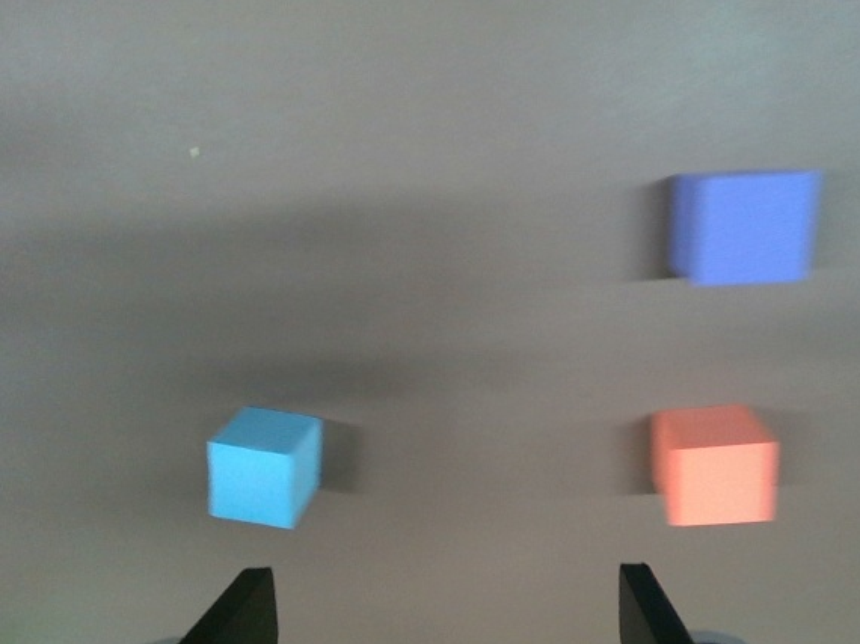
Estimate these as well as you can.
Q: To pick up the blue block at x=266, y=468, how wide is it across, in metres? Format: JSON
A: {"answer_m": 0.084}
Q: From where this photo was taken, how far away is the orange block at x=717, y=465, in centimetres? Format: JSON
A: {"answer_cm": 37.9}
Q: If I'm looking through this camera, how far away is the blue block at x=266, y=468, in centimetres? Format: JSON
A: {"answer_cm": 39.8}
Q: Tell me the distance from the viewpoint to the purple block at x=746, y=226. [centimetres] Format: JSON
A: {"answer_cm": 32.5}
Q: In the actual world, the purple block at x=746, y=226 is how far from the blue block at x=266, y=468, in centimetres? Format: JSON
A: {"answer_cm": 33.9}
